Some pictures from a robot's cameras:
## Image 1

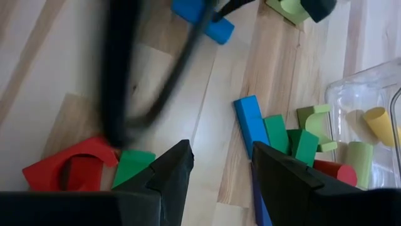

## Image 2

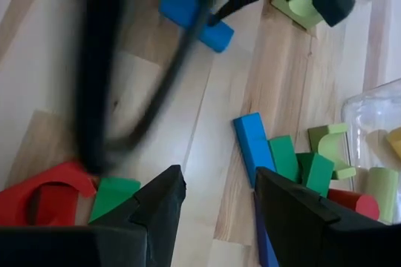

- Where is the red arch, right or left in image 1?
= left
